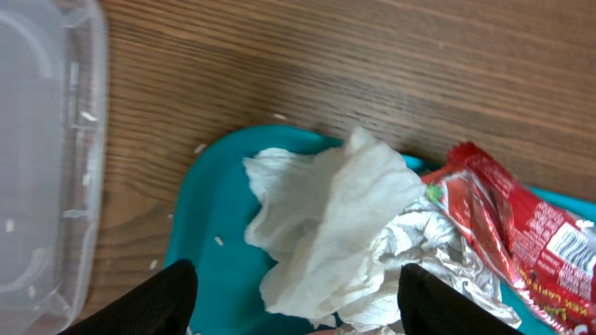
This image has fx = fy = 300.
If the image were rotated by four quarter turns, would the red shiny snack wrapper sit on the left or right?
right

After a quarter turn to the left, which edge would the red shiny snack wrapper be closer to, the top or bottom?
top

